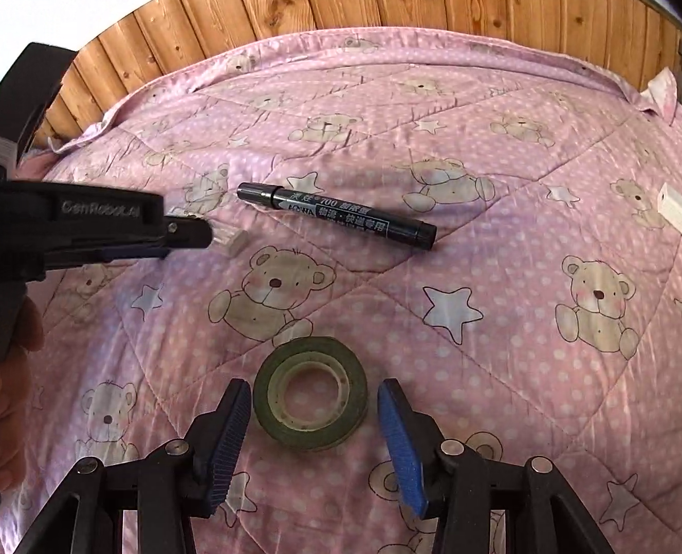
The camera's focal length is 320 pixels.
From the viewpoint of this photo, the point at (496, 168) is 0.192 meters away.
Along the optical axis, the point at (446, 66) is offset behind the point at (295, 340) by 0.197 meters.
Of the point at (385, 142) and the point at (464, 395), the one in front from the camera's view is the point at (464, 395).
For the point at (234, 439) versus the point at (66, 421), the deeper object is the point at (66, 421).
distance from the point at (496, 168) to the point at (446, 66) is roughly 0.244 meters
